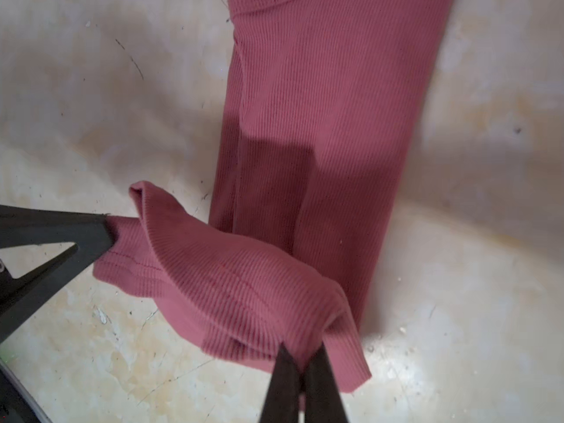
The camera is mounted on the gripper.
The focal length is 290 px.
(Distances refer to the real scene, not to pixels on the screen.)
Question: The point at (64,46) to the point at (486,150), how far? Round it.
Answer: I'd say 36 centimetres.

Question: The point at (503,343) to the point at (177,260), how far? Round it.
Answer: I'd say 16 centimetres.

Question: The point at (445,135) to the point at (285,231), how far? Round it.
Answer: I'd say 10 centimetres.

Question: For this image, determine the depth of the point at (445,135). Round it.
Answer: Roughly 14 centimetres from the viewpoint.

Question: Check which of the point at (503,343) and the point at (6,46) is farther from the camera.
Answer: My answer is the point at (6,46).

